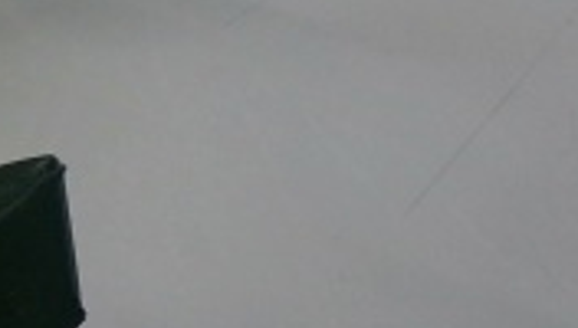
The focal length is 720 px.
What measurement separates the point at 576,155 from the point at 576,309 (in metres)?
0.062

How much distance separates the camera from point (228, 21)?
29.6 cm

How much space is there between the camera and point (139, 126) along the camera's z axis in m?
0.241

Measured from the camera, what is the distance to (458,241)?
0.188m

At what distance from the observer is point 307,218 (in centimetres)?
20.0

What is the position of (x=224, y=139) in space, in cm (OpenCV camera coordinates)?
(-2.0, -0.8, 23.2)

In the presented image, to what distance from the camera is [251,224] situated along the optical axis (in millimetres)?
200

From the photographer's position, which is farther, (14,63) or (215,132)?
(14,63)

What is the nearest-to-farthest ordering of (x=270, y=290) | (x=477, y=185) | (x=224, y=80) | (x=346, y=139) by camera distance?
(x=270, y=290) < (x=477, y=185) < (x=346, y=139) < (x=224, y=80)

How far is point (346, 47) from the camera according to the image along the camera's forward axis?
10.78 inches

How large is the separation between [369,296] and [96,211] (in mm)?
83

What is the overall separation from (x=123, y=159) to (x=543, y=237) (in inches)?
5.04

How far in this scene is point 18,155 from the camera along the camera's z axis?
0.233 meters

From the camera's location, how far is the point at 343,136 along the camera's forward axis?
229mm

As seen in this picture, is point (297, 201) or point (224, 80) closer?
point (297, 201)

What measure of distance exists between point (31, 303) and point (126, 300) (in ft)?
0.342

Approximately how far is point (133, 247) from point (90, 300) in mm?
19

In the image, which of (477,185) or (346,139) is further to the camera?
(346,139)

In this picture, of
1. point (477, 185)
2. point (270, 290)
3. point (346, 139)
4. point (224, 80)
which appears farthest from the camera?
point (224, 80)

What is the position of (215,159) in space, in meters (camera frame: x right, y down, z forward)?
(-0.022, -0.002, 0.224)

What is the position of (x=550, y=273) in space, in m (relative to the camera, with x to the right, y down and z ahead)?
(0.067, 0.028, 0.177)

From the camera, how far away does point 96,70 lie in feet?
0.888

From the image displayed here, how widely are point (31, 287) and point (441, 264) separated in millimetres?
124
